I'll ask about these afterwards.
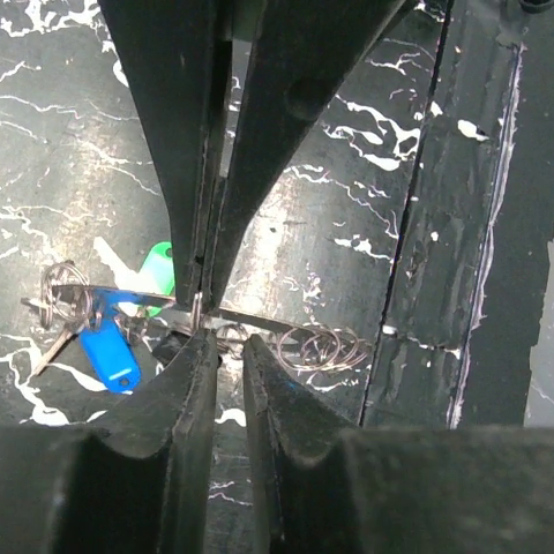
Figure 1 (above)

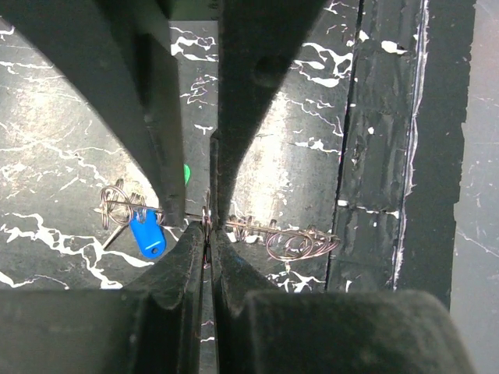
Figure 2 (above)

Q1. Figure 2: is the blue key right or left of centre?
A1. Left.

